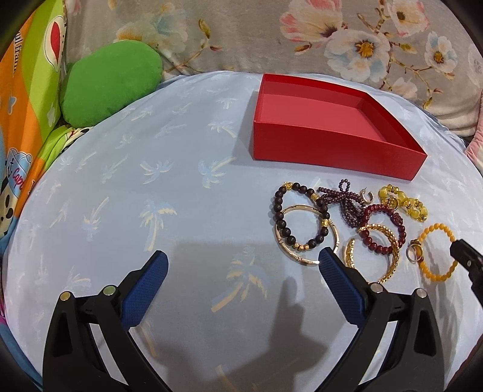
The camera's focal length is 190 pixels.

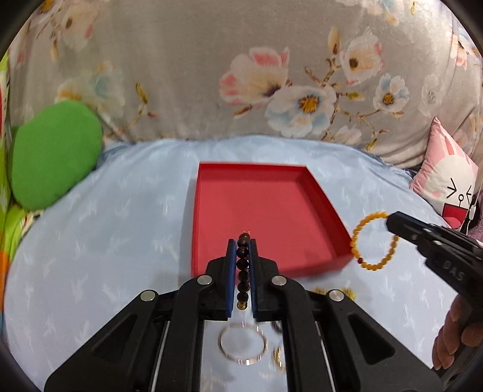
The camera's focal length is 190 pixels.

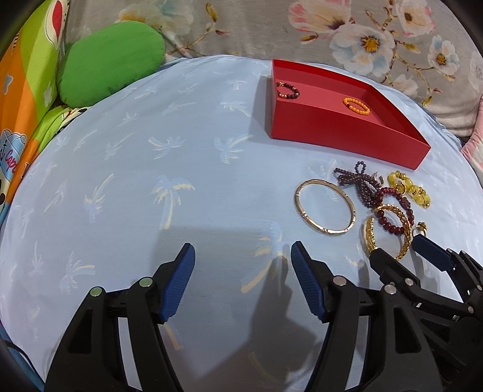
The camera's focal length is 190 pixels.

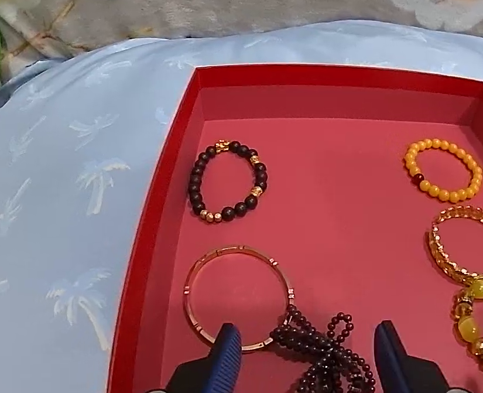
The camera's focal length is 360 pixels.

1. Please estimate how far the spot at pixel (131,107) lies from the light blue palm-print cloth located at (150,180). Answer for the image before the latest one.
Around 20.2 cm.
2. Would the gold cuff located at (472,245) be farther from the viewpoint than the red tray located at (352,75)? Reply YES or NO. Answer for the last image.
NO
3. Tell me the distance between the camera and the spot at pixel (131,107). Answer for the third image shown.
Somewhere near 26.0 cm.
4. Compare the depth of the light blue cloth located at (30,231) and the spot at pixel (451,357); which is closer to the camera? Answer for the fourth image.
The spot at pixel (451,357), I think.
